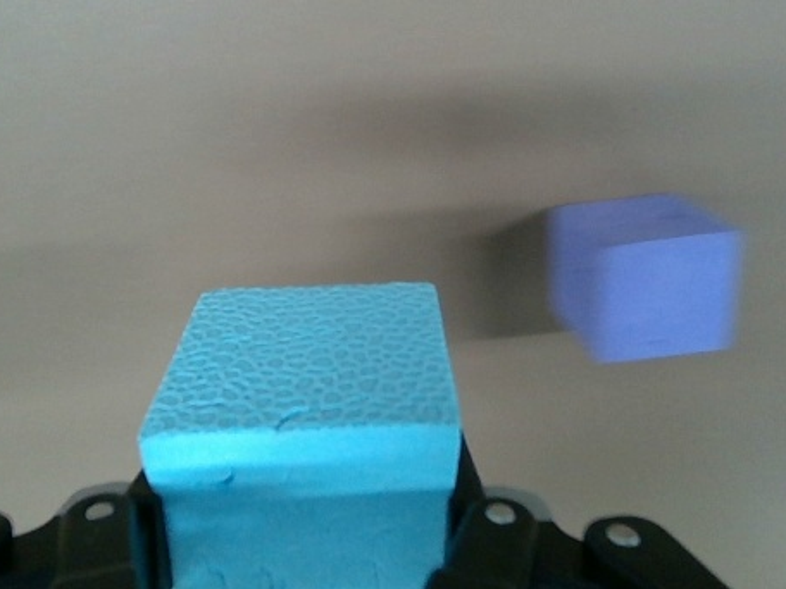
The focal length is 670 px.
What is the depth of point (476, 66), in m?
0.325
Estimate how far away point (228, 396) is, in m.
0.130
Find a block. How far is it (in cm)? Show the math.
Pixel: (302, 429)
Edge pixels: (142, 452), (459, 452)
Apparent size = 459 − 142 = 317 px
Real size ≈ 5.8 cm
Distance from the camera = focal length × real size / apparent size = 670 × 5.8 / 317 = 12.3 cm
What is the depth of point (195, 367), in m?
0.141
